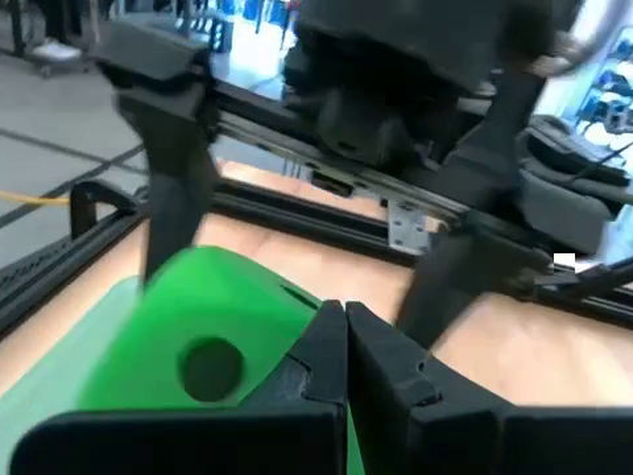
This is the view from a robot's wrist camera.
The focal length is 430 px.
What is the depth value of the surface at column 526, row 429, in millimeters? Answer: The camera is 35mm from the surface at column 526, row 429.
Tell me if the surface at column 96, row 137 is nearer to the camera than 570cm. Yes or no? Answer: Yes
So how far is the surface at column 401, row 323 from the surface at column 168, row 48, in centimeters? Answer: It's about 11.8cm.
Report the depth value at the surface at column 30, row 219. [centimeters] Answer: The camera is 177.8cm from the surface at column 30, row 219.
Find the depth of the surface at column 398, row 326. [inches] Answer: Somewhere near 6.1in.
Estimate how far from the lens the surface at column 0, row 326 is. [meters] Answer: The depth is 0.281m.
